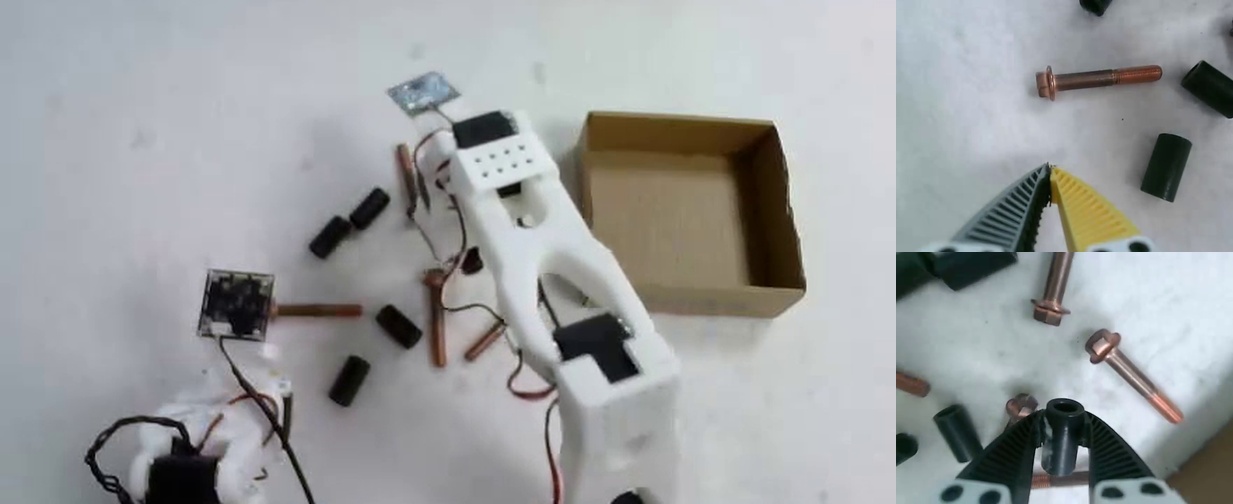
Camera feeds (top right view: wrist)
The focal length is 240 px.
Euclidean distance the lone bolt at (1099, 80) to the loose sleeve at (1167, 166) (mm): 60
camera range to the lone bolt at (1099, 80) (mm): 138
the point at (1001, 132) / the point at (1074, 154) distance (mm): 46
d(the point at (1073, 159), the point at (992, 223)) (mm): 64
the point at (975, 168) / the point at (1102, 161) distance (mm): 75
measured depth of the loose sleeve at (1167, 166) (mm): 125
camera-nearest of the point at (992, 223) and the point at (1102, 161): point at (992, 223)
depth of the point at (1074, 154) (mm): 141
